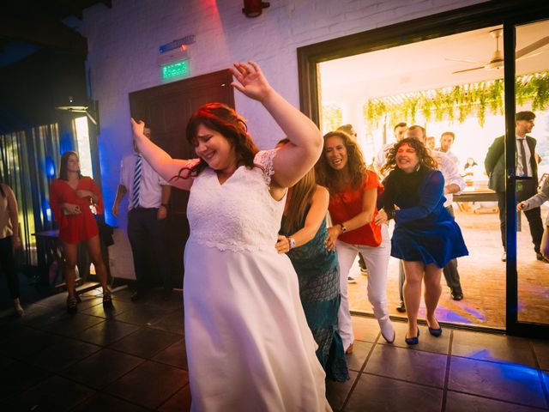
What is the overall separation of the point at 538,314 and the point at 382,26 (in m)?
2.80

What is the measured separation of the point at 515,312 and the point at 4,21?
228 inches

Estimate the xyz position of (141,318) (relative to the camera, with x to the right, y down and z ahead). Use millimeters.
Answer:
(-1364, 1153, 3412)

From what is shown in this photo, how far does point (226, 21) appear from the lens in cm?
347

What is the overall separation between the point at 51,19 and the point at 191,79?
2.44 m

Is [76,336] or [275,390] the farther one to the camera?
[76,336]

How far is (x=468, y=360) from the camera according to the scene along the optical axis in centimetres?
236

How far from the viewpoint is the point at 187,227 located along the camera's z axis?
3934 mm

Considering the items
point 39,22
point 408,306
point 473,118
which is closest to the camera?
point 408,306

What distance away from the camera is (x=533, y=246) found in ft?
15.0

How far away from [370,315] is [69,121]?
4.80 metres

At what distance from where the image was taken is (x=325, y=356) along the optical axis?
6.79 ft

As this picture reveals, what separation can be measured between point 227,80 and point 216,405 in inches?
121

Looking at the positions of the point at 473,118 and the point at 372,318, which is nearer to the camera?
the point at 372,318

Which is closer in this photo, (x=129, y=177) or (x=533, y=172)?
(x=533, y=172)

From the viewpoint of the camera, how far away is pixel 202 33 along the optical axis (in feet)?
11.9

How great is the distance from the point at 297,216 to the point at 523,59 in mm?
2989

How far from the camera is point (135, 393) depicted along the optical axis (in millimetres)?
2207

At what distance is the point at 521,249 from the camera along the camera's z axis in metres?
5.10

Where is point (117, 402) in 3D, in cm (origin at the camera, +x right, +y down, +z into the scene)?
(-100, 125, 213)

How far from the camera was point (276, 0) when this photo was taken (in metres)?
3.17

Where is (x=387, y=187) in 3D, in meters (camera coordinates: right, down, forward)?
(0.98, -0.16, 2.89)

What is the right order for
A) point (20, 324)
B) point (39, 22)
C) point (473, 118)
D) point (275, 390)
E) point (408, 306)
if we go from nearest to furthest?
point (275, 390) < point (408, 306) < point (20, 324) < point (39, 22) < point (473, 118)
